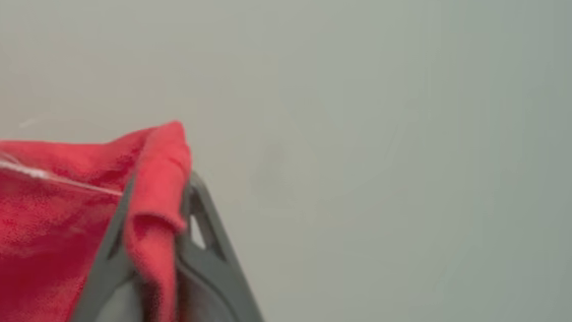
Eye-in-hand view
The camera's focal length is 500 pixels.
| the point at (x=502, y=201) camera depth | 36.1 cm. |
| the point at (x=466, y=165) camera depth | 35.6 cm. |
| measured depth of the point at (x=541, y=255) | 36.5 cm. |
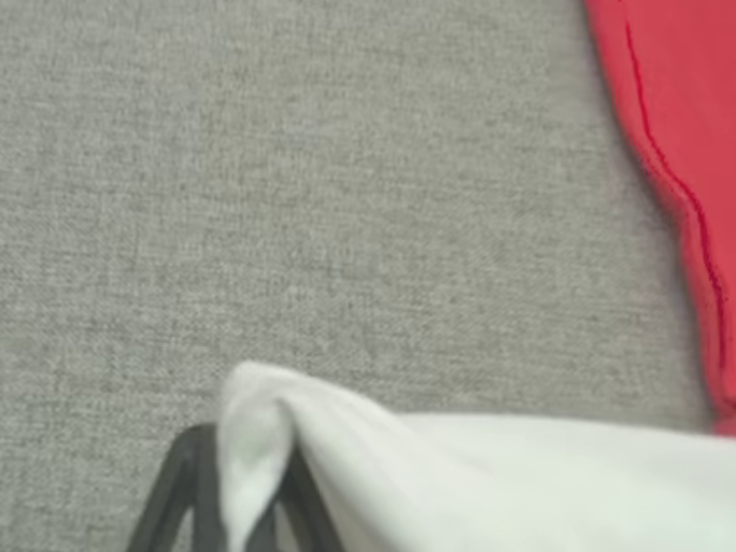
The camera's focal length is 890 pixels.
| the point at (x=693, y=213) camera depth | 17.6 cm. |
| the point at (x=524, y=358) camera depth | 14.9 cm. |
| measured depth of the point at (x=377, y=35) | 20.2 cm. |
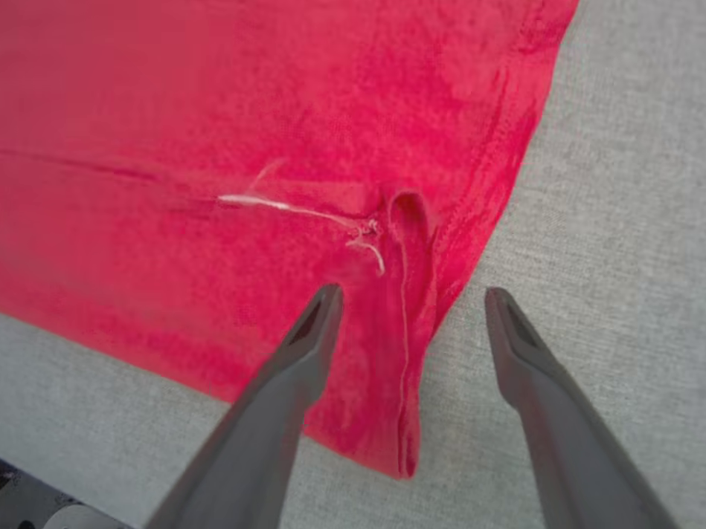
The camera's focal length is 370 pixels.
| the point at (x=74, y=195) camera depth | 15.5 cm. |
| the point at (x=216, y=131) camera depth | 14.6 cm. |
| measured depth of the point at (x=483, y=213) | 12.1 cm. |
